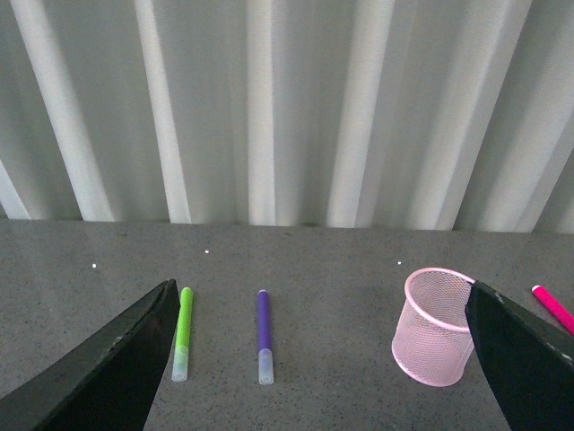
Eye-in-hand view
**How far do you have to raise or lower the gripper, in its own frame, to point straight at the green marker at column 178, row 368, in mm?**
down: 261

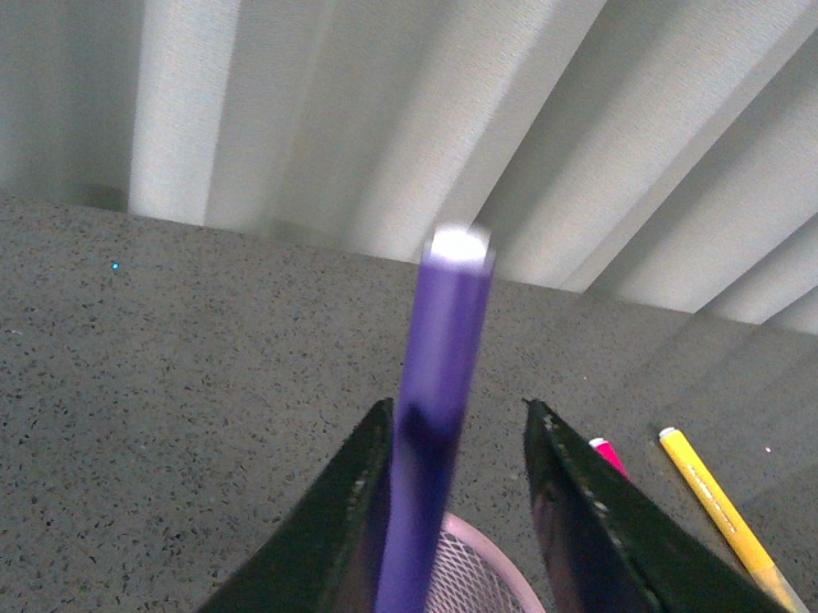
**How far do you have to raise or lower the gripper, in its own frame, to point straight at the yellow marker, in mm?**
down: 231

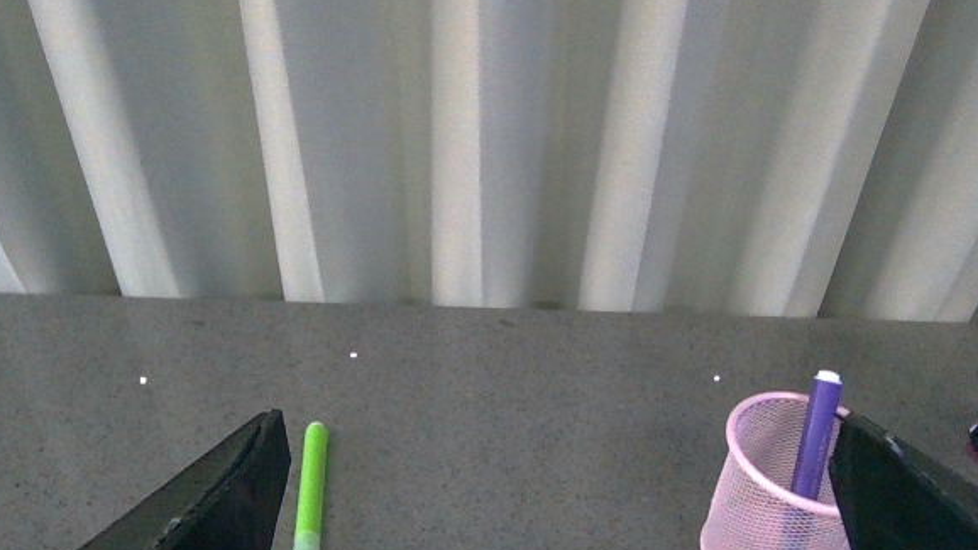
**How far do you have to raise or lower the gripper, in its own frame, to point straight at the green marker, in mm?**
down: 256

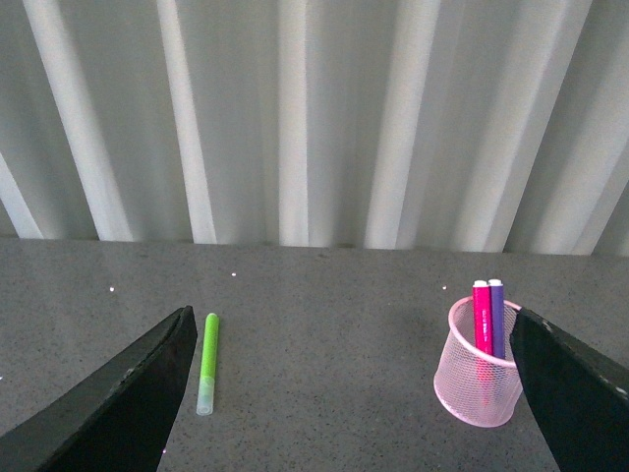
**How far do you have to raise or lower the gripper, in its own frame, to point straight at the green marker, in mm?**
down: 258

